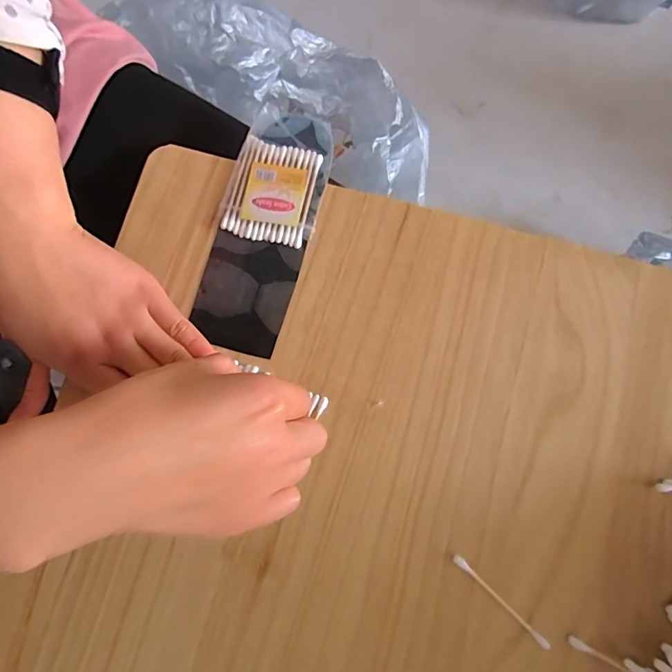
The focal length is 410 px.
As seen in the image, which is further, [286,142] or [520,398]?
[286,142]

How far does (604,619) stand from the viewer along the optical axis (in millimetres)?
241

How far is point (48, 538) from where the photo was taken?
146 millimetres

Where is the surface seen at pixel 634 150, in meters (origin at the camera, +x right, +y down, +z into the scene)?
(0.655, -0.407, 0.902)

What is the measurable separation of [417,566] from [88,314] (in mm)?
245

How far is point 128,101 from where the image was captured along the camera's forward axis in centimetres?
31.6

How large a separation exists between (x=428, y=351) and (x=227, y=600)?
19.5 cm

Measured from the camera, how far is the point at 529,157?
0.82m

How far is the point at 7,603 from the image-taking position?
24.0 centimetres

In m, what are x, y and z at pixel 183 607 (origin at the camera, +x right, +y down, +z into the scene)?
(-0.090, 0.161, 0.243)

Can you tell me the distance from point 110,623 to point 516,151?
0.93 m

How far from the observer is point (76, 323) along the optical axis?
23.5 centimetres

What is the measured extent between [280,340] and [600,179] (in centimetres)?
87.3

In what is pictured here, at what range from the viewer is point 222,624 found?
0.796 ft

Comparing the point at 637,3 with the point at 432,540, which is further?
the point at 637,3

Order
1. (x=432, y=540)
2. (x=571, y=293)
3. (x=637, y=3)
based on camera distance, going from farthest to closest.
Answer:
(x=637, y=3) > (x=571, y=293) > (x=432, y=540)

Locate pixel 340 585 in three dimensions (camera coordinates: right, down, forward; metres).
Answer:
(0.003, 0.150, 0.246)

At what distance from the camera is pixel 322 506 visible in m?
0.25

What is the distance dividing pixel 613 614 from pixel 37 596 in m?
0.34

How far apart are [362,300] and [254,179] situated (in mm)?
113

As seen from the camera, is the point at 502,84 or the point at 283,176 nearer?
the point at 283,176

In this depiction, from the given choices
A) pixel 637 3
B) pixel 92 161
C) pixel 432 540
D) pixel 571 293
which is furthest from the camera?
pixel 637 3

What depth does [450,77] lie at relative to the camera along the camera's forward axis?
0.91m
